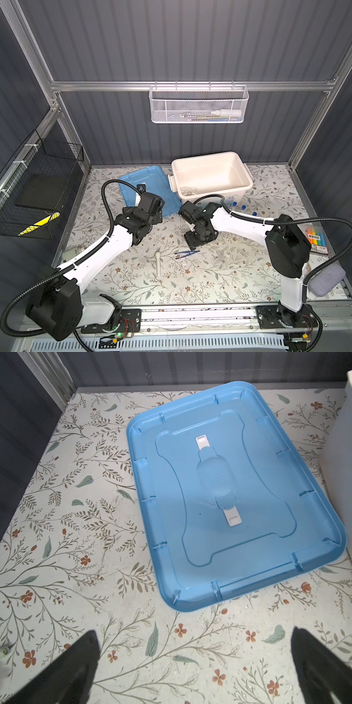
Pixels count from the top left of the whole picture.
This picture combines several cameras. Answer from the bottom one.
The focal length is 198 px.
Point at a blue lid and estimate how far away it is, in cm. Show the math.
Pixel: (264, 489)
Edges: (193, 395), (262, 588)
Span in pixels = √((262 − 193)² + (588 − 395)²) = 205 px
Actual span ≈ 33.1 cm
Distance = focal length × actual span / span in pixels = 198 × 33.1 / 205 = 32.0 cm
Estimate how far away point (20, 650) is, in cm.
25.4
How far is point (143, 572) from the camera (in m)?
0.27
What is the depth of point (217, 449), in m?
0.33
